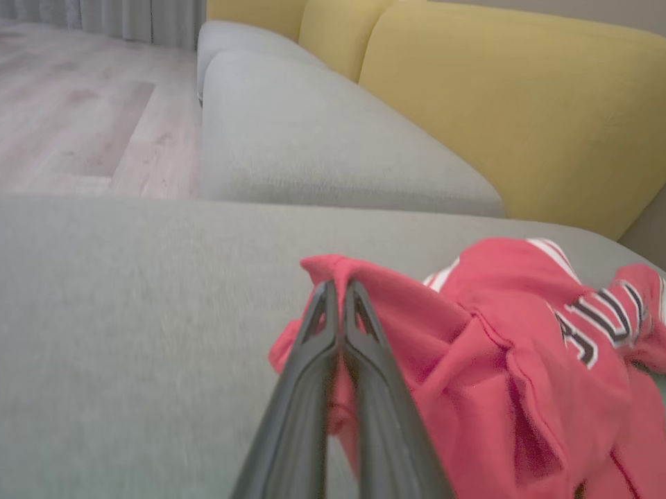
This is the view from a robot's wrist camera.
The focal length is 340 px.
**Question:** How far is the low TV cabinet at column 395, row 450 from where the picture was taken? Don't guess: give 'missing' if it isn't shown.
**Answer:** missing

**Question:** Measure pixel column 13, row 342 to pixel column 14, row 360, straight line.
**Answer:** 1.2 cm

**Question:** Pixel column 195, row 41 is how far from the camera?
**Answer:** 301.9 cm

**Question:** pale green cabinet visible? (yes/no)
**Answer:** No

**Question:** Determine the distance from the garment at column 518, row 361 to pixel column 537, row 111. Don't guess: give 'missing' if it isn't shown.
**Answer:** 73.3 cm

